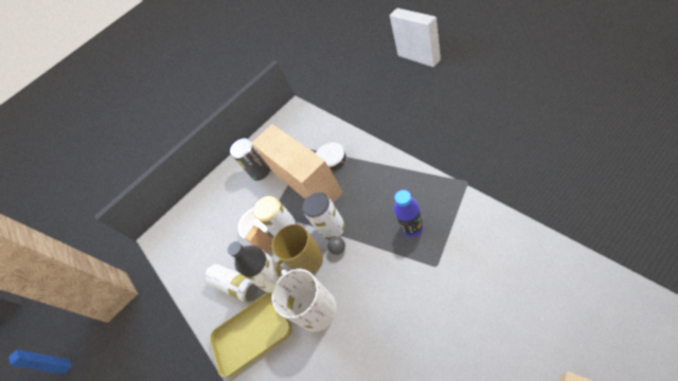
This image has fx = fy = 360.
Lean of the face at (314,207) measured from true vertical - 90 deg
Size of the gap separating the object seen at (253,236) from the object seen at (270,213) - 0.9 cm
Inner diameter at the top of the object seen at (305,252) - 8.4 cm
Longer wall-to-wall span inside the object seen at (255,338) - 17.3 cm
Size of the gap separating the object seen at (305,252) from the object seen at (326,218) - 2.2 cm
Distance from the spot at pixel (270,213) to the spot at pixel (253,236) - 7.8 cm
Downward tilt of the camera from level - 52 deg
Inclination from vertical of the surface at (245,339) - 90 deg
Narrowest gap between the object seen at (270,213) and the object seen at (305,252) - 3.8 cm
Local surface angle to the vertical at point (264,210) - 90 deg
